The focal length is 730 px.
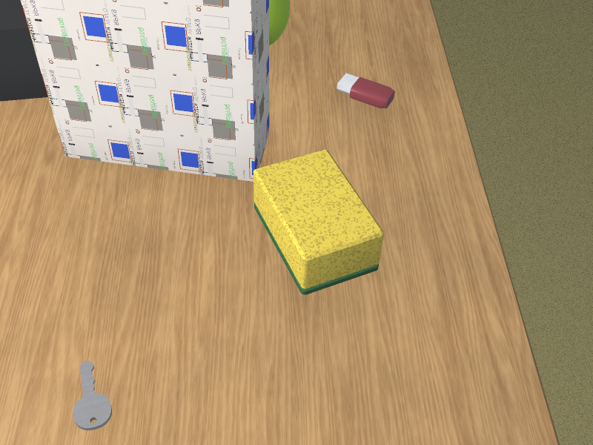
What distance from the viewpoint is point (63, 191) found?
571 mm

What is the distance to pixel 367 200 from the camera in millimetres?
573

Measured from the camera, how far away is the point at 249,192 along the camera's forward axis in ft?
1.89

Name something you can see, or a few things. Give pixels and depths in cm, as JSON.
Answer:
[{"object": "sponge", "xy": [316, 221], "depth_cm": 50.2}]

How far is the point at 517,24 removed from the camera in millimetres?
2364

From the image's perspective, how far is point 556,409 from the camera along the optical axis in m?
1.45

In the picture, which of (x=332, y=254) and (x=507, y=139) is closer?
(x=332, y=254)

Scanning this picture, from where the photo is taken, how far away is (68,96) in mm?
548

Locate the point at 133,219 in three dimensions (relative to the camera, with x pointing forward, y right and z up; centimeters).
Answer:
(55.4, -12.4, 0.3)

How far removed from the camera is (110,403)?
0.45 m

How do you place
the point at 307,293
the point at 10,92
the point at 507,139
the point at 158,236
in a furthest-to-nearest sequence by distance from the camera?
the point at 507,139
the point at 10,92
the point at 158,236
the point at 307,293

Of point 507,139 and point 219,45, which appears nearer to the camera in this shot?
point 219,45

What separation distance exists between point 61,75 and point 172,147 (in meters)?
0.10

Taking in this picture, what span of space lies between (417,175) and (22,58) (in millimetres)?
344

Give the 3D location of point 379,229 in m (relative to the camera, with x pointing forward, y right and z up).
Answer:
(0.498, 0.057, -0.005)

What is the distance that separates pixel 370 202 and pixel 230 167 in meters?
0.11

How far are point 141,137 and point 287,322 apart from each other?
190 millimetres

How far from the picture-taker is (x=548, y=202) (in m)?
1.83
